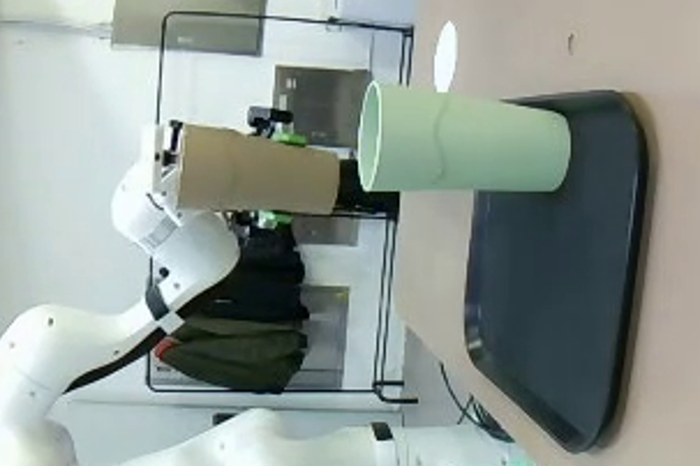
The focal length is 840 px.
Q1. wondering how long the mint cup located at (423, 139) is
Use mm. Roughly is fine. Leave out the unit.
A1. 167

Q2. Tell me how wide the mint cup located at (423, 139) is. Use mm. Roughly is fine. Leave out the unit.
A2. 71

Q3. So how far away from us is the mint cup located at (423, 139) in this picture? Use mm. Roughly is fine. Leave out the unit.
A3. 605

